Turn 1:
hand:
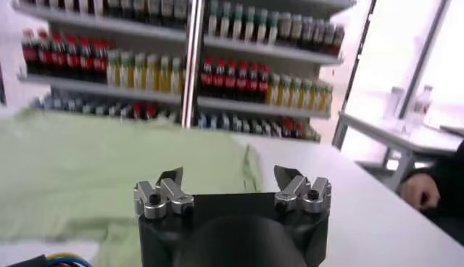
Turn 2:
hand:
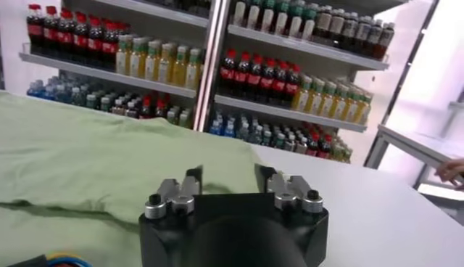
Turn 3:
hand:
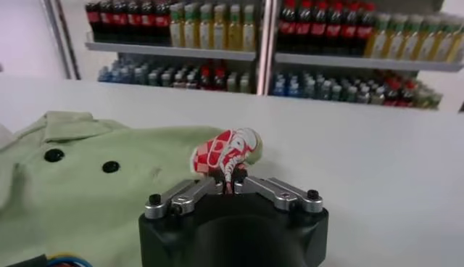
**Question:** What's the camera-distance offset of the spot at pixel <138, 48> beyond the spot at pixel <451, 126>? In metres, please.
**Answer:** 0.83 m behind.

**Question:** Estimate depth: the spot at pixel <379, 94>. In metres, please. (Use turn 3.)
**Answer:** The depth is 1.20 m.

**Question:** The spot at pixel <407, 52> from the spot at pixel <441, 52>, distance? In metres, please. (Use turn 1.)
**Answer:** 0.28 m or so.

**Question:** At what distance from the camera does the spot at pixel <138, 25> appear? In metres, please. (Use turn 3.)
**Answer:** Approximately 1.19 m.

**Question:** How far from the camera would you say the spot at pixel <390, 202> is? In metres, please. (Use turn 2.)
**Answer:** That's 0.40 m.

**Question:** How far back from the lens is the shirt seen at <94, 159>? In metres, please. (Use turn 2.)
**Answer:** Close to 0.32 m.

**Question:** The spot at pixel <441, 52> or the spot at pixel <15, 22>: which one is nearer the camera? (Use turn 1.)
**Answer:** It's the spot at pixel <15, 22>.

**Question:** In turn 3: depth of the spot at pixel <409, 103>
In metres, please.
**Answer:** 1.20 m.

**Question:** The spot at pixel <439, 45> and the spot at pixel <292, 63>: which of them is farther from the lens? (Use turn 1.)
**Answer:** Looks like the spot at pixel <439, 45>.

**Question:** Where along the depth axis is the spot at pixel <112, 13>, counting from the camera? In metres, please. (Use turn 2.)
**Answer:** Estimated at 1.40 m.

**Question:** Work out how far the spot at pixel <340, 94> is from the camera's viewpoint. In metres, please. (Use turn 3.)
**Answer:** 1.26 m from the camera.

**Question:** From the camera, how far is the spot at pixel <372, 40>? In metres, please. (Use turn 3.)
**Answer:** About 1.12 m.

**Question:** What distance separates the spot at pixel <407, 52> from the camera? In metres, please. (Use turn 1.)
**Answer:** 2.12 m or so.

